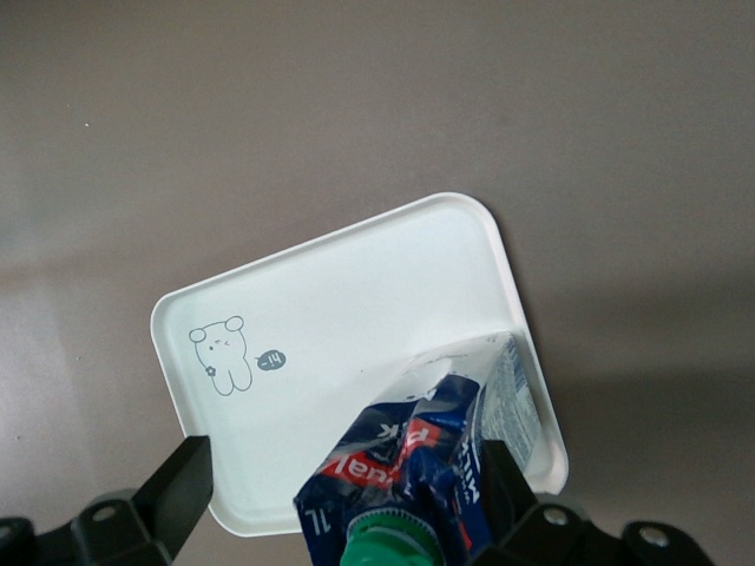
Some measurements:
1. Determine the lateral and vertical displacement of the end effector required to align it with the milk at (442, 442) in the gripper's frame. Give it in millimetres. Leave out the unit. Count right and up as positive.
(32, 7)
2. Are you pointing at the tray at (343, 307) closely enough that the miss is under 49 mm?
Yes
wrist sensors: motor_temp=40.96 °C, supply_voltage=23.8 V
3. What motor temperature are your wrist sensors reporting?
40.96 °C
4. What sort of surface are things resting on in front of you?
They are on a plain, smooth, grey-brown surface.
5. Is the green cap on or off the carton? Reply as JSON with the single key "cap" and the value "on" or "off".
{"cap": "on"}
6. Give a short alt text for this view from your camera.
Blue carton over a white tray with a bear drawing
